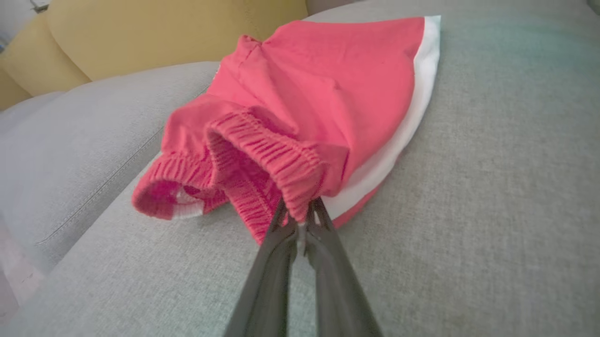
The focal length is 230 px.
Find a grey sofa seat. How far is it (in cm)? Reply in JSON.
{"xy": [471, 238], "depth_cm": 10.5}
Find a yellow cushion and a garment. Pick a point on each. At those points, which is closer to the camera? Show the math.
Yellow cushion: at (122, 36), depth ≈ 78.9 cm
Garment: at (280, 106), depth ≈ 15.4 cm
Depths: 15.4 < 78.9
Answer: garment
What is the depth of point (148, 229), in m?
0.18
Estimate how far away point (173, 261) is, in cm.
14.6
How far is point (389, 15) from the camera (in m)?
0.31
